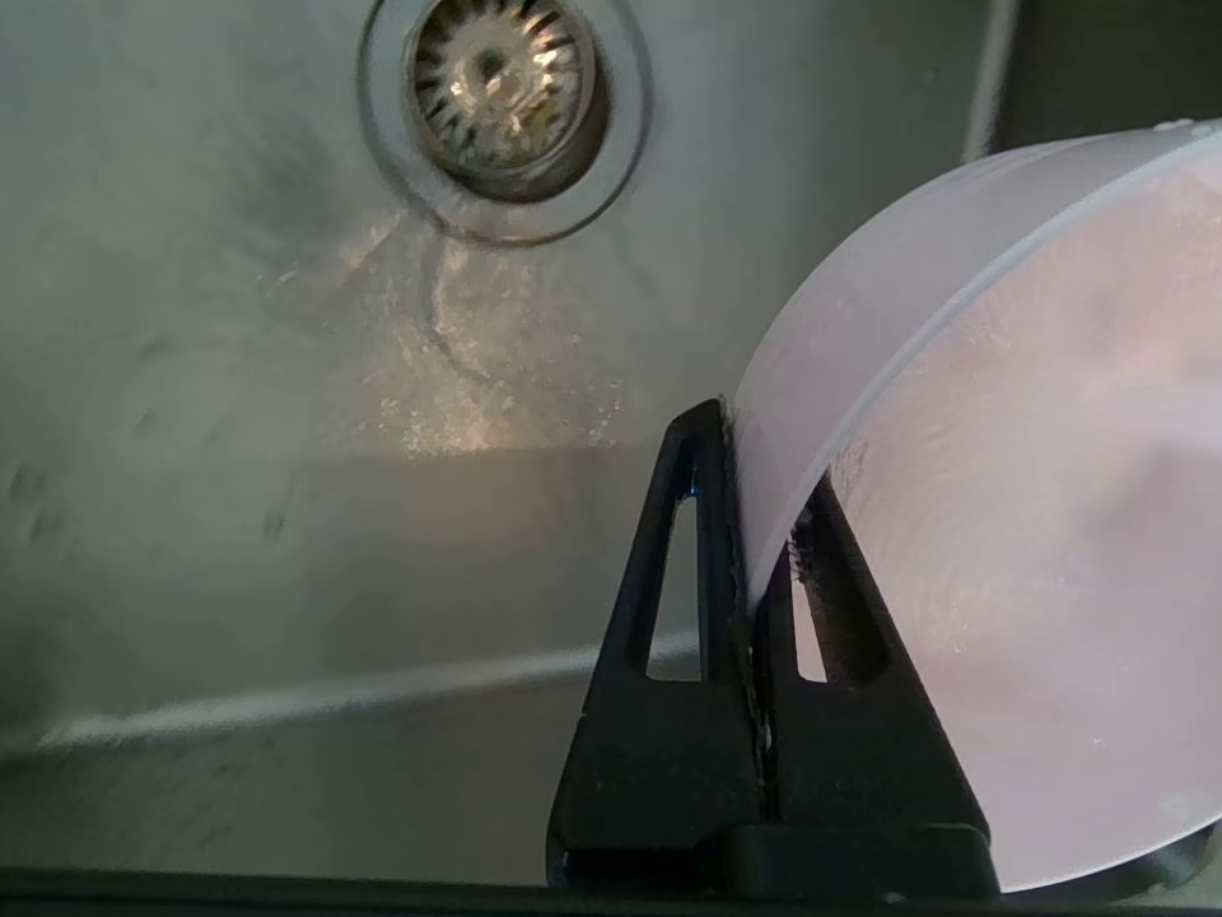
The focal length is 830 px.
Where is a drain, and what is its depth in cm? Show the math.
Position in the image: (505, 80)
Endpoints: (364, 121), (646, 121)
Apparent span = 646 - 364 = 282 px
Actual span ~ 11.8 cm
Depth = focal length * actual span / apparent span = 830 * 11.8 / 282 = 34.7 cm
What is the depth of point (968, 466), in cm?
17.7
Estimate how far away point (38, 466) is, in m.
0.322
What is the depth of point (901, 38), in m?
0.394
